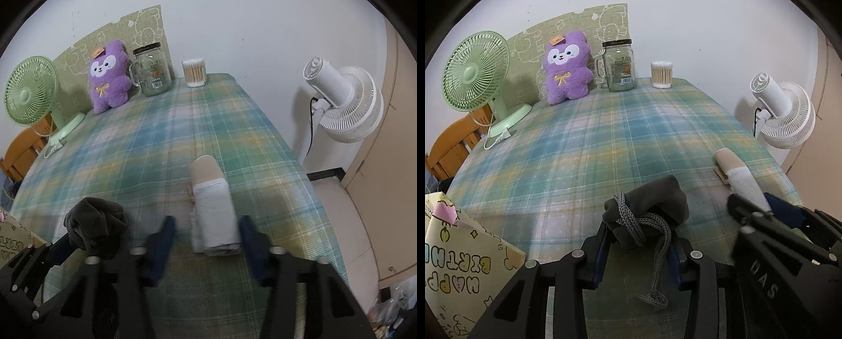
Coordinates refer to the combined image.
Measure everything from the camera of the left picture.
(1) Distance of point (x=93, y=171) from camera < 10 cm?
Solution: no
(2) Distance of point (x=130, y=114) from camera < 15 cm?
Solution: no
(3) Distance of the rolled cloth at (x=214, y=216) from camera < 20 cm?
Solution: yes
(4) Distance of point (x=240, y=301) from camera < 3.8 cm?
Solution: no
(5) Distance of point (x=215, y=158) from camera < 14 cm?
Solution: no
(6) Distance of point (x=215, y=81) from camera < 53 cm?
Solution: yes
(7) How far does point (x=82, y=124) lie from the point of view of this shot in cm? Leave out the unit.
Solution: 35.3
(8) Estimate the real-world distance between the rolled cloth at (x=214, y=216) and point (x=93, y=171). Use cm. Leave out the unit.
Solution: 19.5
